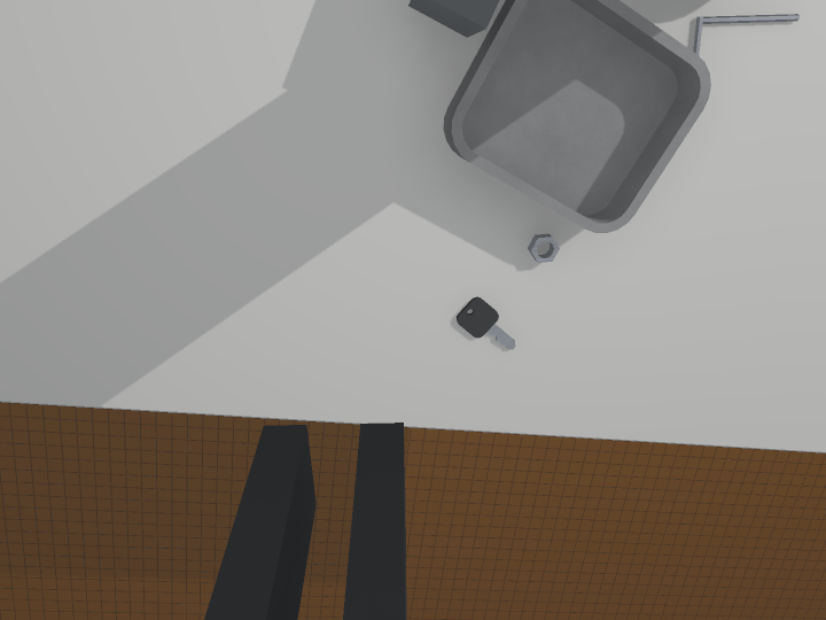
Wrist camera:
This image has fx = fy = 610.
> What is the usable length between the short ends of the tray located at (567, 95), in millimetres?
110 millimetres
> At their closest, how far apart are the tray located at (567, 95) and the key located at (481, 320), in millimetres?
71 millimetres
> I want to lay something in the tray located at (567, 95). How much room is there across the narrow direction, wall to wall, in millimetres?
96 millimetres
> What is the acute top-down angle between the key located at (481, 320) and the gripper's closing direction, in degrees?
42°
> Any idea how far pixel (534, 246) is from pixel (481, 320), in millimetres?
59 millimetres
